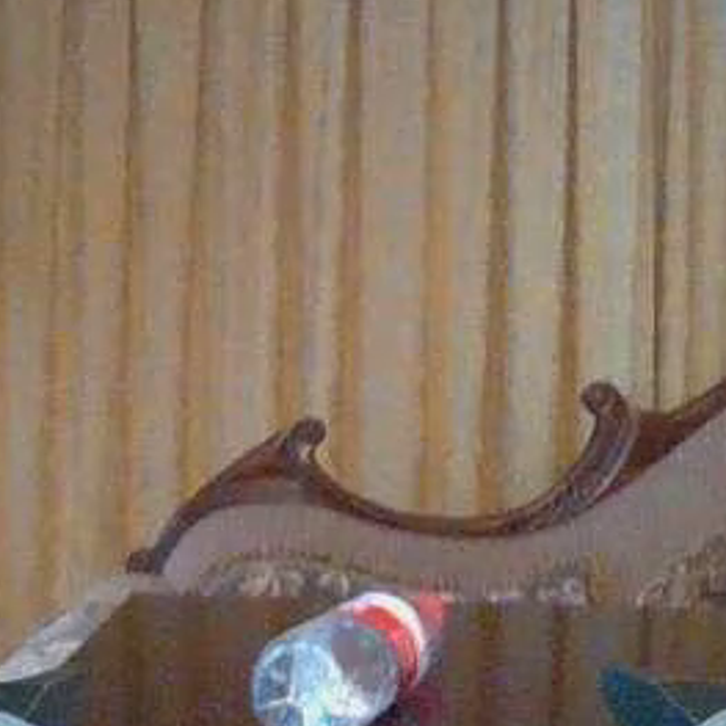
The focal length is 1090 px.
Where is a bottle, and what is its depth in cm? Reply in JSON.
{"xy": [340, 666], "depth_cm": 56.0}
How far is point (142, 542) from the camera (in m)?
2.650
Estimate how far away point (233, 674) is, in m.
0.704
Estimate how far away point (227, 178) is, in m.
2.595
